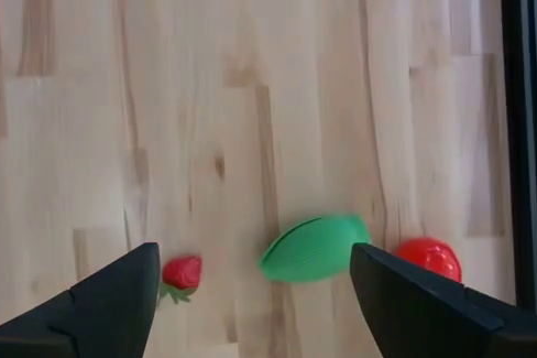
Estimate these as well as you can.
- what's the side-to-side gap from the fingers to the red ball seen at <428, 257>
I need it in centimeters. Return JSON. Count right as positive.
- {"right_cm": 15.3}
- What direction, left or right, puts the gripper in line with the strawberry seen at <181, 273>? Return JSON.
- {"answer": "left"}
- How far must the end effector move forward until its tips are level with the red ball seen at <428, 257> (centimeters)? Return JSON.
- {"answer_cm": 16.3}
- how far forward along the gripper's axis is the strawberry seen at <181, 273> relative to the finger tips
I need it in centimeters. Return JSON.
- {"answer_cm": 14.5}
